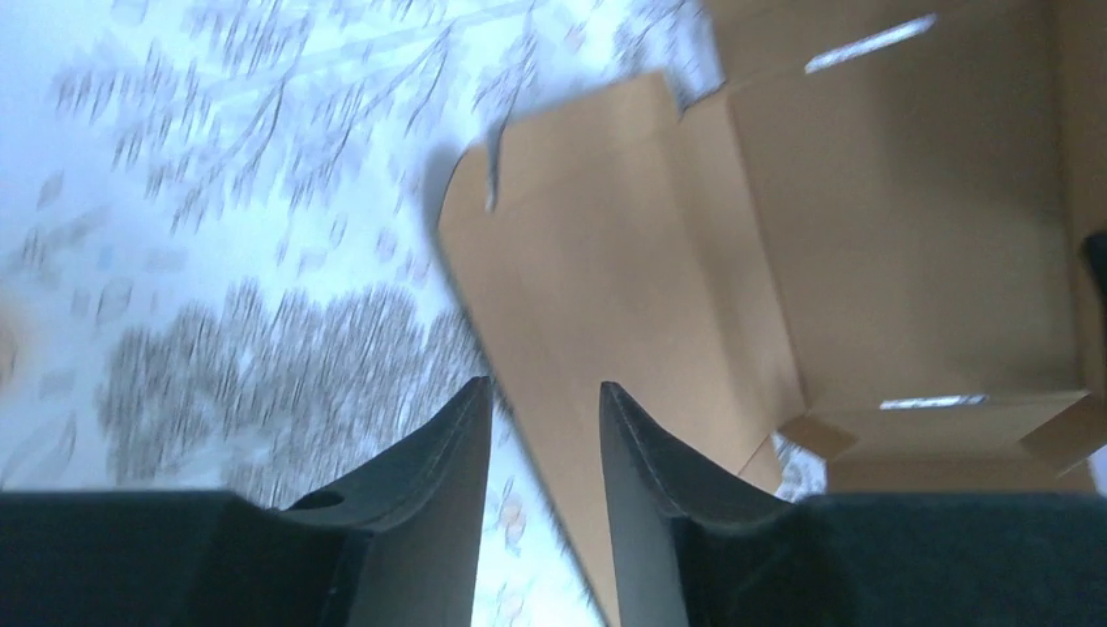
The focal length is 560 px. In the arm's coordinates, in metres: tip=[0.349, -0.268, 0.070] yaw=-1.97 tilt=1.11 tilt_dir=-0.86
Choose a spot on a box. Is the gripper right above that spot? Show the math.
Box: at (782, 255)
Spot straight below the gripper: (428, 381)
Gap right in the image ≈ 0.208 m
Gap up in the image ≈ 0.066 m
Image right, in the arm's axes = (cos(yaw), sin(yaw)) = (cos(-1.97), sin(-1.97)) = (-0.389, -0.921)
Image up, in the arm's axes = (-sin(yaw), cos(yaw)) = (0.921, -0.389)
Move = gap right × image right + gap up × image up = 0.208 × (-0.389, -0.921) + 0.066 × (0.921, -0.389) = (-0.020, -0.217) m
Target = tip + move = (0.349, -0.268) + (-0.020, -0.217) = (0.329, -0.485) m
Distance to move = √((-0.020)² + (-0.217)²) = 0.218 m
Lined up (within 0.02 m)? 0.218 ≥ 0.02, so no
